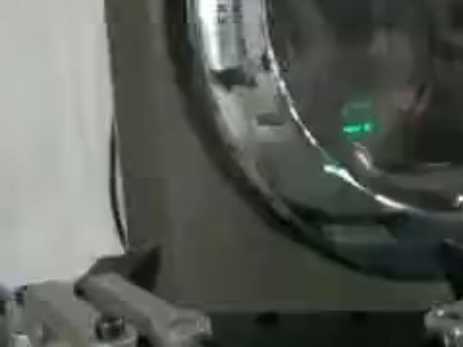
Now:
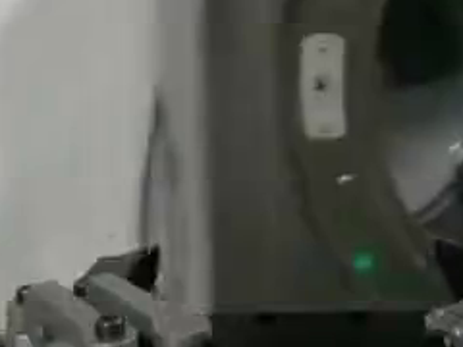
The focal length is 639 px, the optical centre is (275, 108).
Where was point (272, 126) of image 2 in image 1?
[164, 50]
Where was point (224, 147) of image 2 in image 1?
[126, 71]
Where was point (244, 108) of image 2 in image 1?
[139, 37]
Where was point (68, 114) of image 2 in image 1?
[36, 87]
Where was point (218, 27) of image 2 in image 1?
out of view
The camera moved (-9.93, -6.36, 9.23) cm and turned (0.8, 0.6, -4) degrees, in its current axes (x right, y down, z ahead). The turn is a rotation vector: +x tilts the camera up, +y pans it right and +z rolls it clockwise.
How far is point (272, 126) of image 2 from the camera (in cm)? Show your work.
In image 1: (164, 50)
Lens distortion: small
With the camera's turn undone = (164, 50) rotated by (-0.8, -0.6, 4) degrees = (161, 51)
Parallax in x = 161 - 272 = -111 px
Pixels from centre = 161 - 275 = -114 px
Depth = (focal length × move right - pixels from centre × move ahead) / parallax = (639 × (-9.93) - (-114) × 9.23) / (-111) = (-6345.27 - (-1052.22)) / (-111) = -5293.05 / (-111) = 47.7 cm
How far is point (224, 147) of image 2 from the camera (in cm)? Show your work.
In image 1: (126, 71)
Lens distortion: small
With the camera's turn undone = (126, 71) rotated by (-0.8, -0.6, 4) degrees = (122, 69)
Parallax in x = 122 - 224 = -102 px
Pixels from centre = 122 - 275 = -153 px
Depth = (focal length × move right - pixels from centre × move ahead) / parallax = (639 × (-9.93) - (-153) × 9.23) / (-102) = (-6345.27 - (-1412.19)) / (-102) = -4933.08 / (-102) = 48.4 cm
